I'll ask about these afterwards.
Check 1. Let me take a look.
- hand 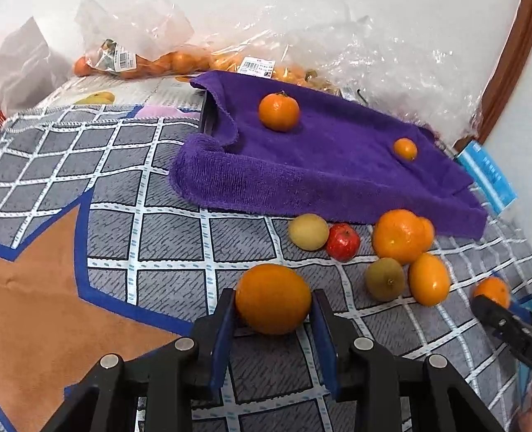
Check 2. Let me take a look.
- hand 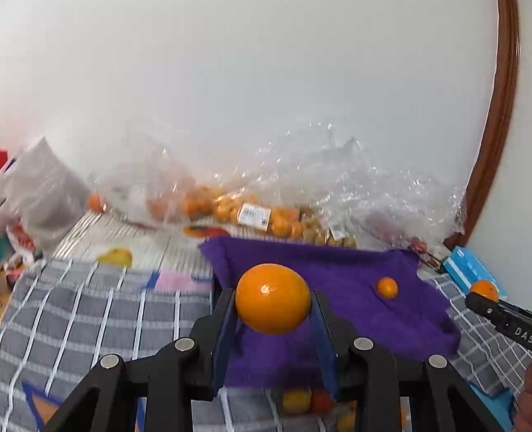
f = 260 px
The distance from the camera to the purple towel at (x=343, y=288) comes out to thirty-six centimetres.
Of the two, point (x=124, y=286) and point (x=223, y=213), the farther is point (x=223, y=213).
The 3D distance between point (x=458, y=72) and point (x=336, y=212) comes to fifty-four centimetres.
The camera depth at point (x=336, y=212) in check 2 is forty-six centimetres.
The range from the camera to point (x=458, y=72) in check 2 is forty-five centimetres.
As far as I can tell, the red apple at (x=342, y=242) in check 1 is fifteen centimetres from the camera.
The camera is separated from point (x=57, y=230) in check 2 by forty centimetres.
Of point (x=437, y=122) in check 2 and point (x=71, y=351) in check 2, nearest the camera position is point (x=71, y=351) in check 2.
